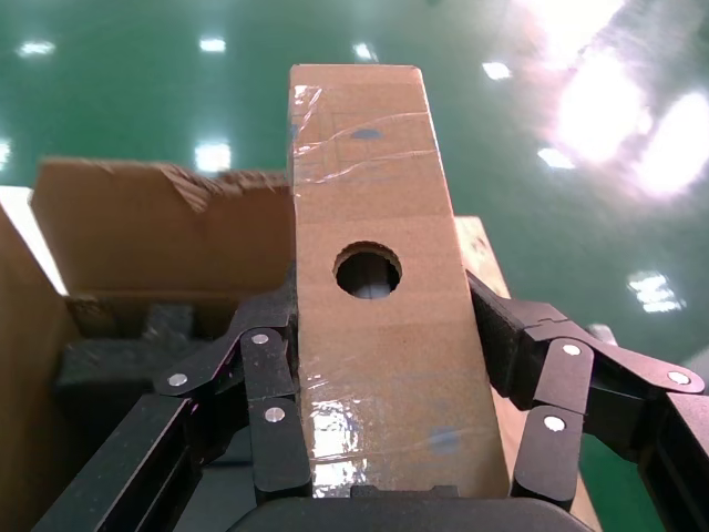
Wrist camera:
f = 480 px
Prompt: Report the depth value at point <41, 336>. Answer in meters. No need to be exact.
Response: 0.38m

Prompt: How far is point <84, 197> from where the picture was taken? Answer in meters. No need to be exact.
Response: 0.35m

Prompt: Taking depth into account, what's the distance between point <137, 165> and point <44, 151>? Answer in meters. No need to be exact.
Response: 0.34m

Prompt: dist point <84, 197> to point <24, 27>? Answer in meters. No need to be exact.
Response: 0.53m

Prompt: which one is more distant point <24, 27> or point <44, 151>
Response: point <24, 27>

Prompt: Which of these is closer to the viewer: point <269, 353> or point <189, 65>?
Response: point <269, 353>

